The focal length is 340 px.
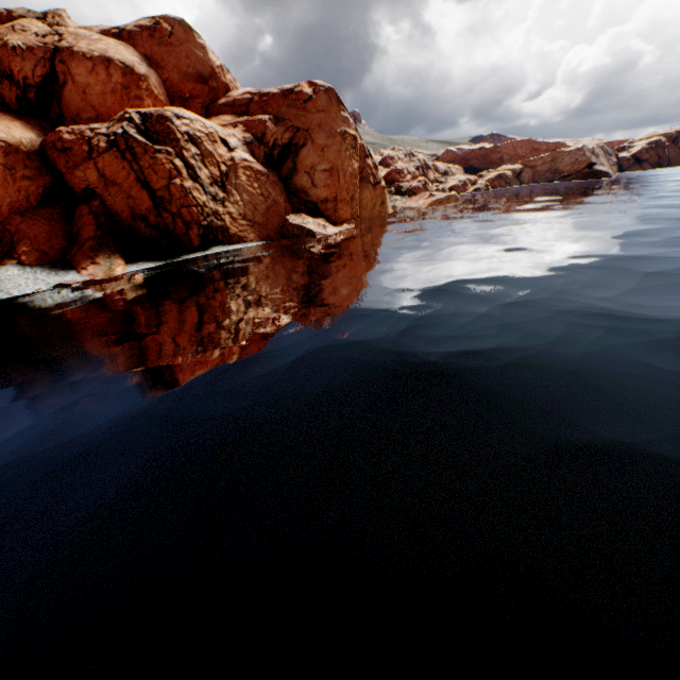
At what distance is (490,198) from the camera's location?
67062 mm

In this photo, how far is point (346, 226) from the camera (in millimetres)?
47844

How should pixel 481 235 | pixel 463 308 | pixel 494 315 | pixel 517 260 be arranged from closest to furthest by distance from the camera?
pixel 494 315 < pixel 463 308 < pixel 517 260 < pixel 481 235

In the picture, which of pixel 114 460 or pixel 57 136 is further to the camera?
pixel 57 136

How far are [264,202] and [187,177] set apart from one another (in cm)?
940

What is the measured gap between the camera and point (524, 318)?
14883 mm

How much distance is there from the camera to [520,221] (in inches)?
1506

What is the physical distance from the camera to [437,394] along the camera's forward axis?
10461 millimetres

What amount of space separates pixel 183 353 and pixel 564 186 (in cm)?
8824

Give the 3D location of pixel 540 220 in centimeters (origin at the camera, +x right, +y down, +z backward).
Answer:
(2211, -1319, -3753)

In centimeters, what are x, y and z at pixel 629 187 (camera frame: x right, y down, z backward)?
(5027, -2647, -5903)

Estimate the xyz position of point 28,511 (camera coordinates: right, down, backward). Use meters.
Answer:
(-7.32, 4.03, -7.98)

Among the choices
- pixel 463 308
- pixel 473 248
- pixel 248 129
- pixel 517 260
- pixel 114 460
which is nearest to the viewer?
pixel 114 460

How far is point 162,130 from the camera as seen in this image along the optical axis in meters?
38.2

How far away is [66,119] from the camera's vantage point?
42844 millimetres

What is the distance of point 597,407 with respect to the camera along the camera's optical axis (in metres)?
9.23

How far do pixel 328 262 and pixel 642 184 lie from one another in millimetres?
68191

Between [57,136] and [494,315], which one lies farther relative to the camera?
[57,136]

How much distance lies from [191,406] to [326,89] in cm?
5357

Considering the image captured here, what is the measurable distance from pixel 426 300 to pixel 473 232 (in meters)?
21.2

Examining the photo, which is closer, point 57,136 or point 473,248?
point 473,248

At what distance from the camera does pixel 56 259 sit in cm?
3472

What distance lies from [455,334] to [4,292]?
37.8 metres
